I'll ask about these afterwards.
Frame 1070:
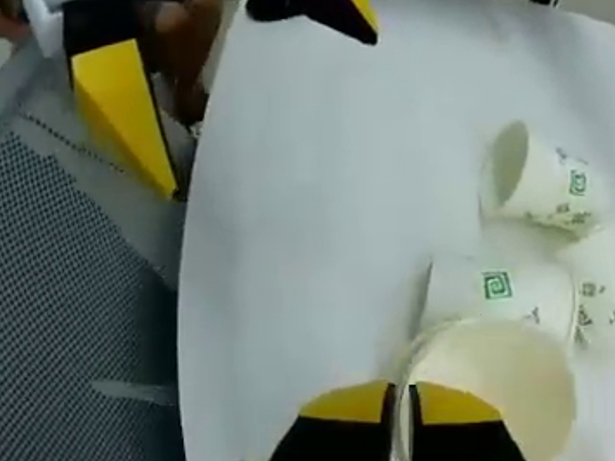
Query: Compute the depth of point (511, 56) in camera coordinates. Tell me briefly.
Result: Estimated at 33.0 centimeters.
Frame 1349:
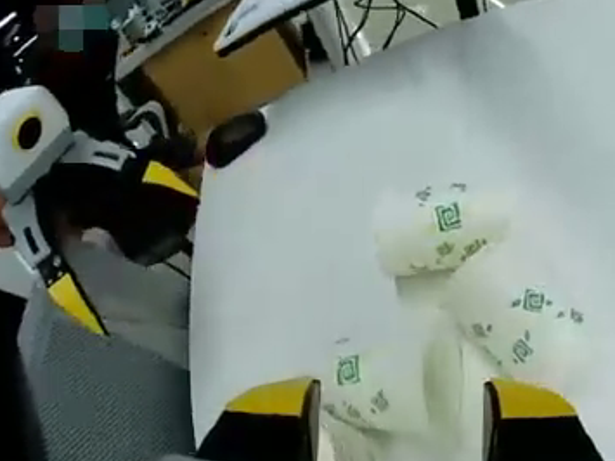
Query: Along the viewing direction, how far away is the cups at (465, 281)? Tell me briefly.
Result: The camera is 19.1 centimeters from the cups at (465, 281).
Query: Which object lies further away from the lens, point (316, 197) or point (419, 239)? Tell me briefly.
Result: Looks like point (316, 197).
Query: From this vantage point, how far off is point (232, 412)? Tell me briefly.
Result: Its depth is about 9.4 centimeters.
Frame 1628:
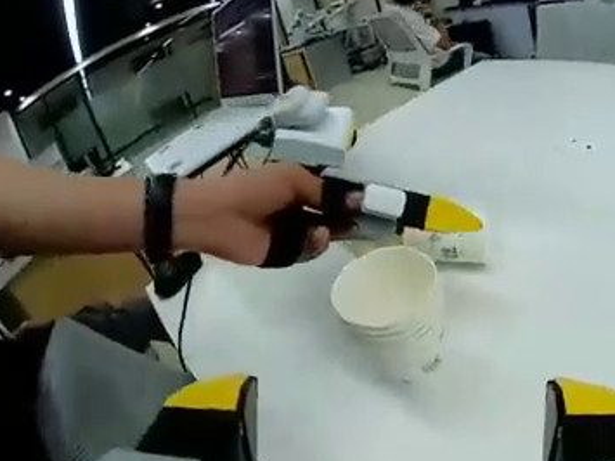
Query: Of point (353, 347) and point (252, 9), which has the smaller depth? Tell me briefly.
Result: Point (353, 347), I think.
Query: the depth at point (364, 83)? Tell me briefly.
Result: 422.2 centimeters.
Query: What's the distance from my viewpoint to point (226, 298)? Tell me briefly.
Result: The depth is 49.1 centimeters.
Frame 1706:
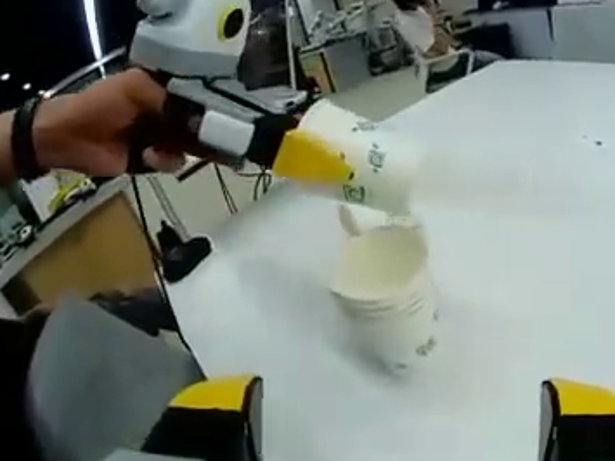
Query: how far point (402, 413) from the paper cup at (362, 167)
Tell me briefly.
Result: Around 18.8 centimeters.
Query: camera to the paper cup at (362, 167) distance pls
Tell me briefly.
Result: The depth is 23.3 centimeters.
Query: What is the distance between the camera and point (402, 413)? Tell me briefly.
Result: Around 25.1 centimeters.
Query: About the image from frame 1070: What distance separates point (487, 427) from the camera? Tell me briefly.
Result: It's roughly 7.8 centimeters from the lens.
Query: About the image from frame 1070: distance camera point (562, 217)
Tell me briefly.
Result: Its depth is about 20.9 centimeters.
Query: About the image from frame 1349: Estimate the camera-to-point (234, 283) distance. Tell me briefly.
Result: The camera is 36.7 centimeters from point (234, 283).
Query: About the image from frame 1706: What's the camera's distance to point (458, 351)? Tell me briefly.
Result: It's roughly 27.4 centimeters from the lens.
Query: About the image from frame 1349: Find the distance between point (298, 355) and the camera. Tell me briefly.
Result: I'd estimate 28.8 centimeters.
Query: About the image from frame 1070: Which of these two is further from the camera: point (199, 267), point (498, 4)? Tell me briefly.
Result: Point (498, 4) sits farther back.
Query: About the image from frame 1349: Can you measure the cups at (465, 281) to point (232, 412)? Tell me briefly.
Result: approx 14.9 centimeters
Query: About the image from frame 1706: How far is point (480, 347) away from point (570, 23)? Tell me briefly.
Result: It comes to 110.0 centimeters.
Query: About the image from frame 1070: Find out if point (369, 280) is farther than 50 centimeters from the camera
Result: No
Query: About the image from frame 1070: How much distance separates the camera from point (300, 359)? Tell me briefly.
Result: 22.5 centimeters from the camera.
